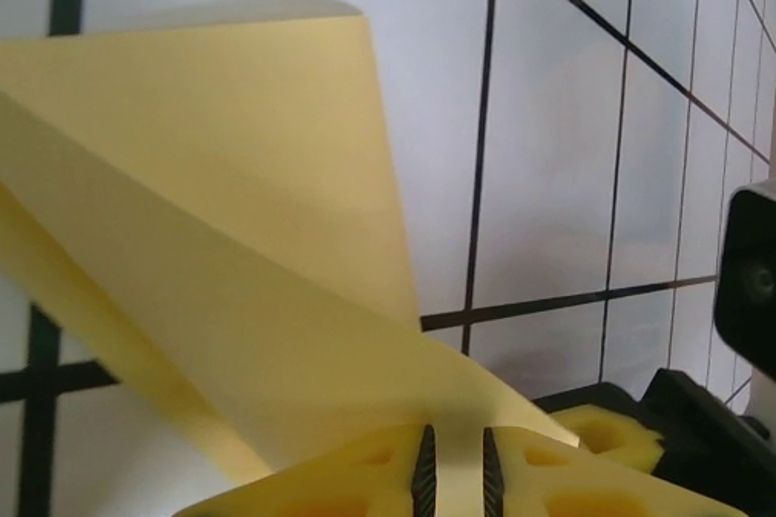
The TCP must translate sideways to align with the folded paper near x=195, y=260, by 4.0 centimeters left.
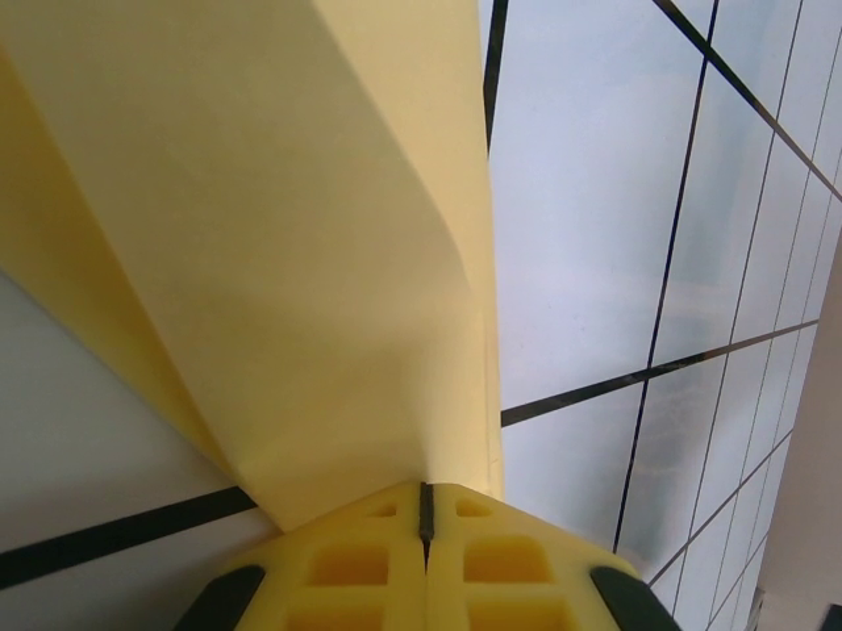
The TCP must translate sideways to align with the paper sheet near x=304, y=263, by 1.6 centimeters left.
